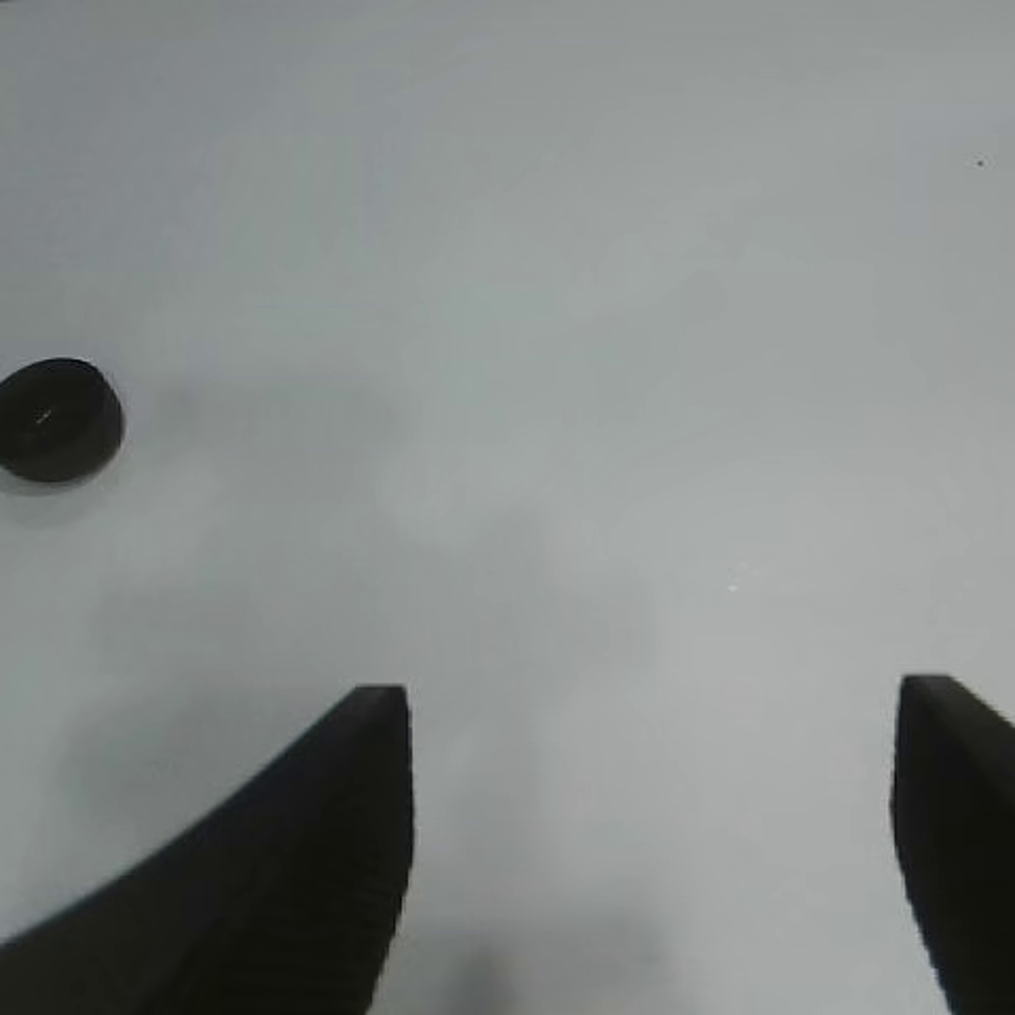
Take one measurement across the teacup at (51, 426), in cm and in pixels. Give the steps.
Real size ≈ 4.8 cm
Opposite edges: (22, 367), (78, 481)
Size in pixels = √((78 - 22)² + (481 - 367)²) = 127 px
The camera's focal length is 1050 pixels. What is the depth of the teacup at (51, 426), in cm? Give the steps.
Depth = focal length · real size / size in pixels = 1050 · 4.8 / 127 = 39.7 cm
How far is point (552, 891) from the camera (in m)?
0.321
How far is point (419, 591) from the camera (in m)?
0.376
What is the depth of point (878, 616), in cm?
36.9
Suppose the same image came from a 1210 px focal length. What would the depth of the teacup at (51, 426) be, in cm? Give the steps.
Depth = focal length · real size / size in pixels = 1210 · 4.8 / 127 = 45.7 cm
